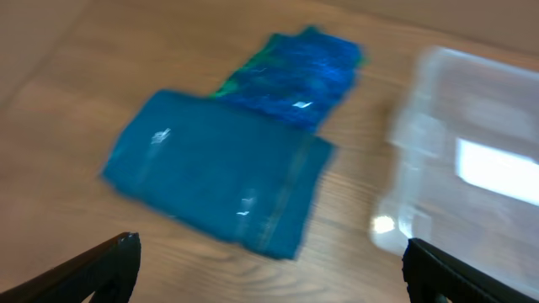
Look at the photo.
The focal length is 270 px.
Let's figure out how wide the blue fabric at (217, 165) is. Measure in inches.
approx. 7.2 in

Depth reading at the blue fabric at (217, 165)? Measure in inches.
approx. 14.6 in

